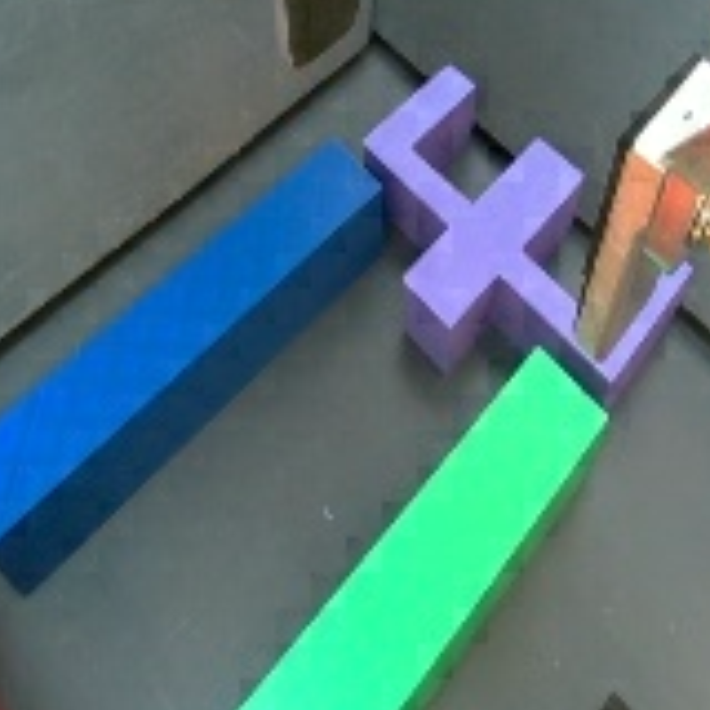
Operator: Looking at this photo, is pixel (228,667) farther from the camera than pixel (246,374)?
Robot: no
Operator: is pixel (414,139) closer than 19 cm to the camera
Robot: no
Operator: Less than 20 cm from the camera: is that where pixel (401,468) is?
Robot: no
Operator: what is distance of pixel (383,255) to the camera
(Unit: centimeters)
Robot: 35.9 cm
